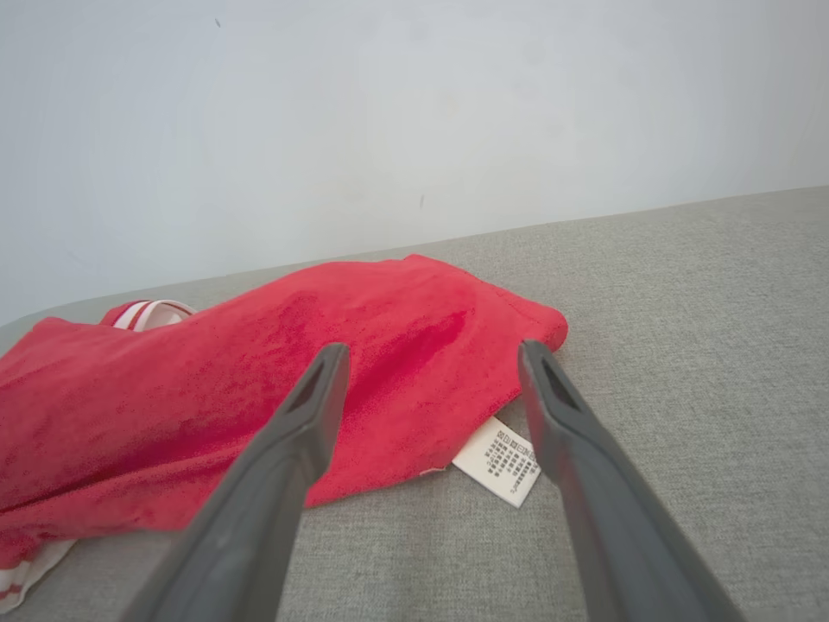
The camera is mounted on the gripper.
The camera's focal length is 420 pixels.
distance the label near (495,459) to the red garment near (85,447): 0.183 m
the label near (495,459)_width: 0.035 m
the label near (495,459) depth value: 0.185 m
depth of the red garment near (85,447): 0.182 m
